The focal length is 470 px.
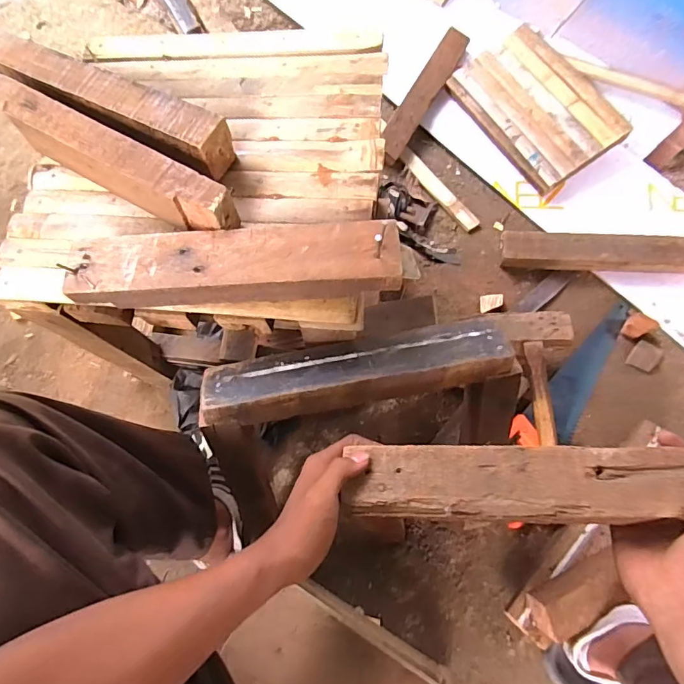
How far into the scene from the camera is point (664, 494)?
380mm

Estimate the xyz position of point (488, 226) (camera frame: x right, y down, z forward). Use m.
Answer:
(0.287, -0.231, 0.939)

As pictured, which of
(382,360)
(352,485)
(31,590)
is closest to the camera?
(31,590)

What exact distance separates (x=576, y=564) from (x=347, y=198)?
0.615 meters

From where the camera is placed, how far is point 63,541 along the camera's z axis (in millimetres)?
328

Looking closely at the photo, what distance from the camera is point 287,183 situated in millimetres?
485

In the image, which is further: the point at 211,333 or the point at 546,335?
the point at 211,333

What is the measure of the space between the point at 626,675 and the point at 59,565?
622 mm

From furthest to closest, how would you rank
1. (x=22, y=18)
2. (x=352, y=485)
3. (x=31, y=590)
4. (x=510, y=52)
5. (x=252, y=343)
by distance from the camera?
(x=22, y=18) → (x=510, y=52) → (x=252, y=343) → (x=352, y=485) → (x=31, y=590)

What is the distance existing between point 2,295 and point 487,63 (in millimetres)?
997

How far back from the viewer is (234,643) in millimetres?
471

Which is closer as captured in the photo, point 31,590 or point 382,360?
point 31,590

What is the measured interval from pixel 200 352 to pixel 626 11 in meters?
1.057

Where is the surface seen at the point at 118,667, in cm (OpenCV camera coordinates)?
(-13.4, 19.3, 27.8)

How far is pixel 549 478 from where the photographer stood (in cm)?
39.4

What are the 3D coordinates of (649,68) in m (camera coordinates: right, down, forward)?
(0.607, -0.545, 0.949)

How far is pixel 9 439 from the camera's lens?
31.8 centimetres

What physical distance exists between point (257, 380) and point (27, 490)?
205 millimetres

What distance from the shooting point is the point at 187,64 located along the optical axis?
1.816ft

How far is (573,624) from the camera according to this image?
64.9 cm

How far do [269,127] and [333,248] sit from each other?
0.647 ft

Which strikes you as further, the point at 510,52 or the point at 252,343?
the point at 510,52

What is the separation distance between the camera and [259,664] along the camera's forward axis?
466 millimetres
